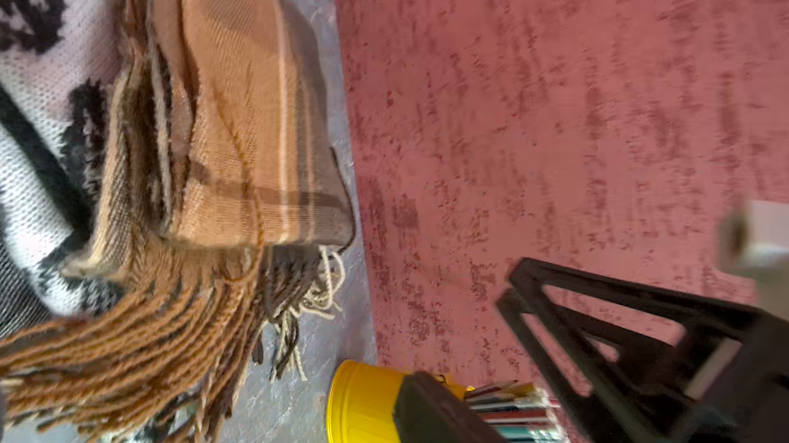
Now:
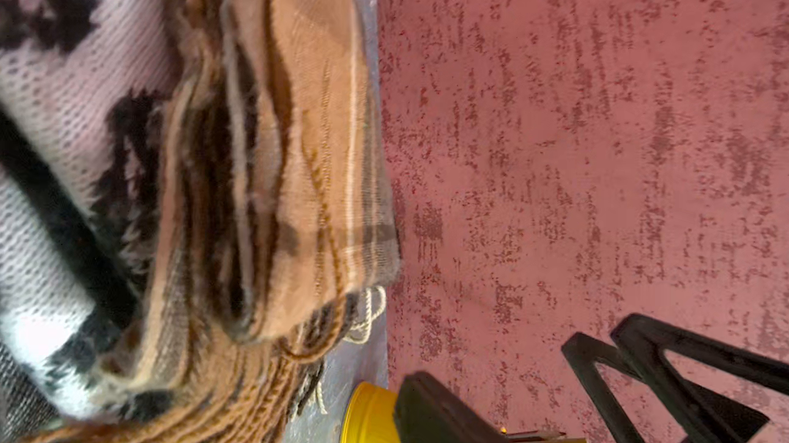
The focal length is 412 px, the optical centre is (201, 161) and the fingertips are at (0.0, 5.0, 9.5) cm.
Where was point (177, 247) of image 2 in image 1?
[120, 177]
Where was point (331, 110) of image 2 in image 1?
[256, 97]
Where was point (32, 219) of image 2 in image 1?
[25, 165]
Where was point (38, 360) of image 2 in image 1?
[33, 264]
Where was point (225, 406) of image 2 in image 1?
[169, 302]
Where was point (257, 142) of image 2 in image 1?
[172, 107]
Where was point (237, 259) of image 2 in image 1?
[161, 184]
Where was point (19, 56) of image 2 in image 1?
[10, 54]
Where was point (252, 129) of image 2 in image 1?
[169, 99]
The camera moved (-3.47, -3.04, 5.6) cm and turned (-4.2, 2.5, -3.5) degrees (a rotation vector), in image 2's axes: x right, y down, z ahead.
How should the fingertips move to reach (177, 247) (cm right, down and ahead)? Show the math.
In image 1: (120, 177)
Lens distortion: small
Without the rotation = (120, 177) rotated by (4.2, -2.5, 3.5) degrees = (101, 141)
Disparity in y = 141 − 247 = -106 px
Pixels from centre = 141 − 161 = -20 px
Depth = (focal length × move down − pixels from centre × move ahead) ÷ disparity = (412 × (-3.04) − (-20) × 5.6) ÷ (-106) = (-1252.48 − (-112)) ÷ (-106) = -1140.48 ÷ (-106) = 10.8 cm
Right of the camera ≈ -0.6 cm
Down from the camera ≈ 2.1 cm
Offset = (right, down, depth) − fingertips = (-0.6, 2.1, 10.8) − (0.0, 5.0, 9.5) = (-0.6, -2.9, 1.3) cm
Between the fingers? no
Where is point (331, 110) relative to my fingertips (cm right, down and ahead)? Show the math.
In image 1: (256, 97)
Lens distortion: small
Without the rotation = (256, 97) rotated by (4.2, -2.5, 3.5) degrees = (243, 69)
Disparity in x = 243 − 331 = -88 px
Pixels from centre = 243 − 201 = 42 px
Depth = (focal length × move right − pixels from centre × move ahead) ÷ disparity = (412 × (-3.47) − 42 × 5.6) ÷ (-88) = (-1429.64 − 235.2) ÷ (-88) = -1664.84 ÷ (-88) = 18.9 cm
Right of the camera = (x − centre x) × depth ÷ focal length = (331 − 201) × 18.9 ÷ 412 = 6.0 cm
Down from the camera = (y − centre y) × depth ÷ focal length = (110 − 161) × 18.9 ÷ 412 = -2.3 cm
Offset = (right, down, depth) − fingertips = (6.0, -2.3, 18.9) − (0.0, 5.0, 9.5) = (6.0, -7.3, 9.4) cm
Between the fingers? no
